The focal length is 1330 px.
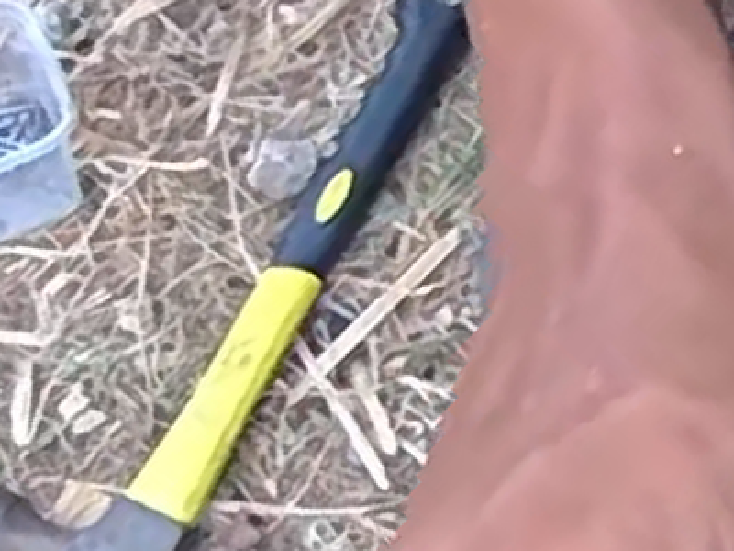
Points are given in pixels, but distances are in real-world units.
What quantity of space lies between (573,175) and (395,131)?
0.252m

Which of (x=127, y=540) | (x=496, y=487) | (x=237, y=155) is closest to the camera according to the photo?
(x=496, y=487)

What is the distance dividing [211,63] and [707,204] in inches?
13.04

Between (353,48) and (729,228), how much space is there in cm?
32.6

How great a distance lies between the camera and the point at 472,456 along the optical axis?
8.02 inches

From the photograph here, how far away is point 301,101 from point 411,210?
0.228 feet

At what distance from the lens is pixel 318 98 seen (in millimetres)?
512

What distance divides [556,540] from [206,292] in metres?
0.294

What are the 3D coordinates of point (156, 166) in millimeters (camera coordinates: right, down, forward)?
(-75, -39, 477)

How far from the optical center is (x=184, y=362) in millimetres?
450

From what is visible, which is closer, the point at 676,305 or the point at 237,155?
the point at 676,305

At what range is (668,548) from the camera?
17.8cm

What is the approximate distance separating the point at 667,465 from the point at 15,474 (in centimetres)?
29.8

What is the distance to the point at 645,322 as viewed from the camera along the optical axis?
0.660ft

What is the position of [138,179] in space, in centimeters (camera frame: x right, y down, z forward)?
(-8.0, -3.4, 47.1)

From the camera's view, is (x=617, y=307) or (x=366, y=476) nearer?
(x=617, y=307)

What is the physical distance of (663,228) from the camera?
0.211 meters

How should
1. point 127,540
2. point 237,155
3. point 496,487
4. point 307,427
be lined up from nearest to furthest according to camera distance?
point 496,487, point 127,540, point 307,427, point 237,155

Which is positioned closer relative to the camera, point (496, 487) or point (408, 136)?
point (496, 487)

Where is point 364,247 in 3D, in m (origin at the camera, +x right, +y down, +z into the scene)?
(-0.001, -0.010, 0.465)

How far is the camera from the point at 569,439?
19.1cm

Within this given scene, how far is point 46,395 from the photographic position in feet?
1.465

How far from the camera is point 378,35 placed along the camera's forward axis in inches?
20.55
